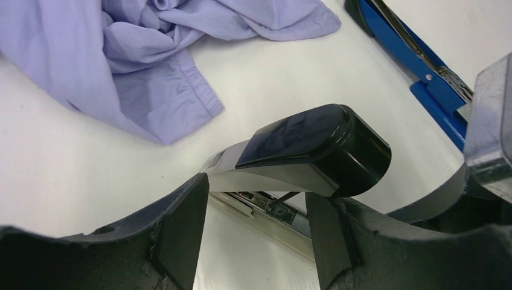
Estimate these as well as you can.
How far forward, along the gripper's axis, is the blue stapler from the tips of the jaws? Roughly 12.0 cm.
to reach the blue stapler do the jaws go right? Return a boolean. true
